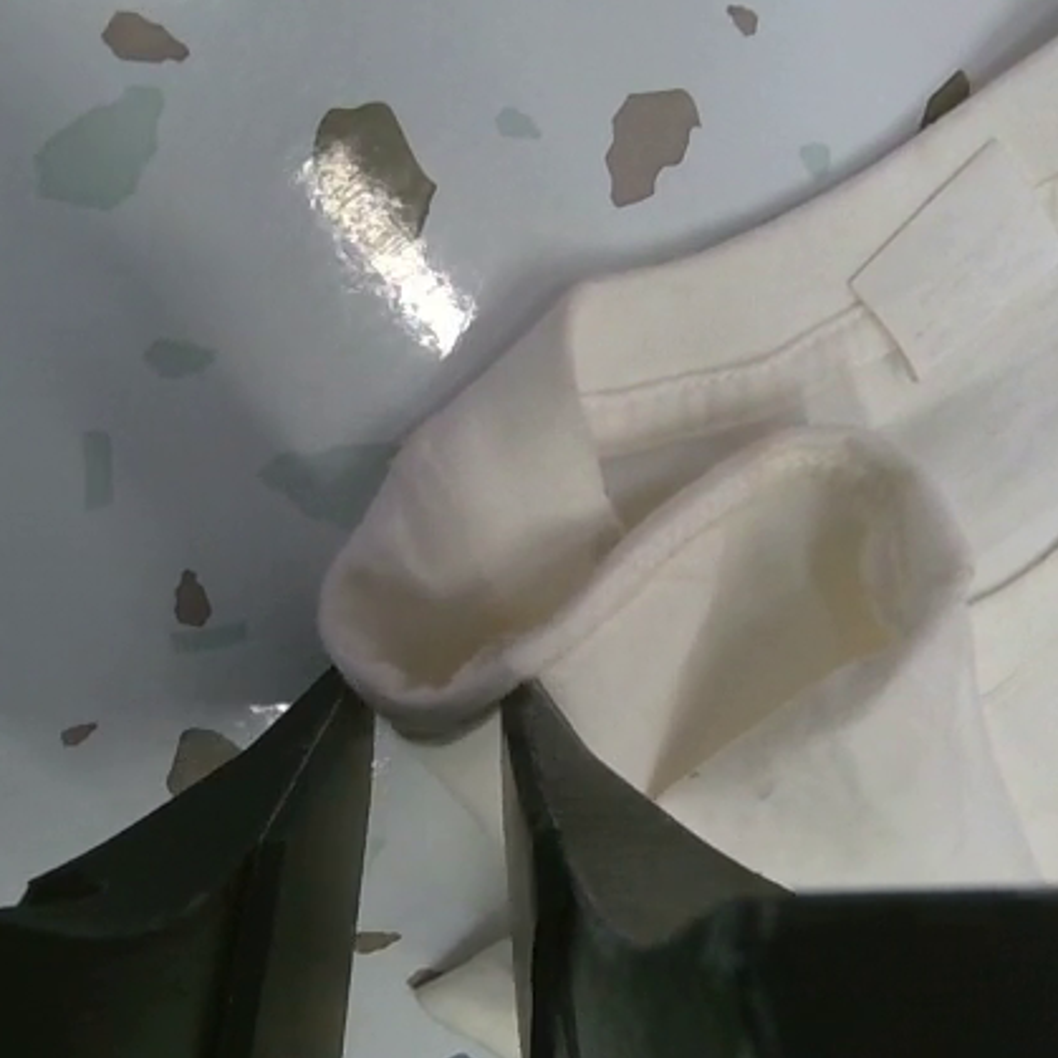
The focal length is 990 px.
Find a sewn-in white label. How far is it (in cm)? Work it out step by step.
Pixel: (973, 251)
Edge pixels: (885, 326), (1034, 194)
Apparent span = sqrt((1034 - 885)^2 + (326 - 194)^2) = 199 px
Real span ≈ 3.0 cm
Distance = focal length * real span / apparent span = 990 * 3.0 / 199 = 14.9 cm
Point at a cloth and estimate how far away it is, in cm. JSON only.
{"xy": [867, 511], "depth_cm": 15.5}
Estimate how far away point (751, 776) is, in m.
0.162
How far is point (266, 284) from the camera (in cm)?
12.5
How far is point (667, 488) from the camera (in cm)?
15.3
